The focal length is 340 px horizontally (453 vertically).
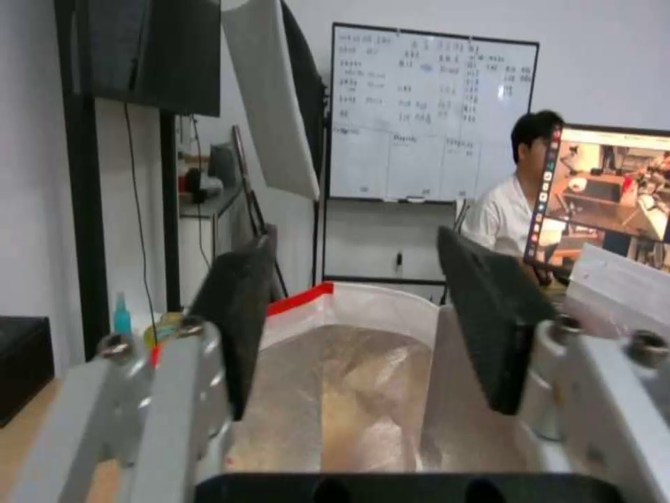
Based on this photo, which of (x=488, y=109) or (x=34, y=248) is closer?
(x=34, y=248)

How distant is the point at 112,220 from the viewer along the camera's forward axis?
0.972 metres

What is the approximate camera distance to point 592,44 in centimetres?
296.7

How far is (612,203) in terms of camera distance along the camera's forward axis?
98.3cm

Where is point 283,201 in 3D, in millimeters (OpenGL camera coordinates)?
(-450, 320, -2868)

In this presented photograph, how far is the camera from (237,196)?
2.451 m

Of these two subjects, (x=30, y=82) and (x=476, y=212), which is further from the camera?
(x=476, y=212)

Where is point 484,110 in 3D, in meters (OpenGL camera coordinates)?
(1.225, 0.886, -2.811)

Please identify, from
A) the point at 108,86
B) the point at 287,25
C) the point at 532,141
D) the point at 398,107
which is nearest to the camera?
the point at 108,86

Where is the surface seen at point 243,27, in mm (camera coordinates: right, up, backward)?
(-430, 777, -1558)

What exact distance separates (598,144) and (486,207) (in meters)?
0.772

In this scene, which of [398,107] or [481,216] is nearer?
[481,216]

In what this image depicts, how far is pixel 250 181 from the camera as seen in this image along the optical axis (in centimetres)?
281.0

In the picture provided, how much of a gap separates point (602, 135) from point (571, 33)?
8.353 feet

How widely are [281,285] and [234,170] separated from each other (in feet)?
2.703

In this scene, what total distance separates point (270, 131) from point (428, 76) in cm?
156.8

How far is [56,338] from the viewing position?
0.782m

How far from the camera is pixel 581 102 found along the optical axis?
3050 millimetres

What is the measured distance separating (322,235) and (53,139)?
2212 mm

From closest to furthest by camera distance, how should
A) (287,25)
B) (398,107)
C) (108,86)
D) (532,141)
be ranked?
1. (108,86)
2. (287,25)
3. (532,141)
4. (398,107)

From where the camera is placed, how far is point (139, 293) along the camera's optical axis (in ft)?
3.807

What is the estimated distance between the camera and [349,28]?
2550 millimetres

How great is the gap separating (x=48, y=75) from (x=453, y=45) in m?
2.687
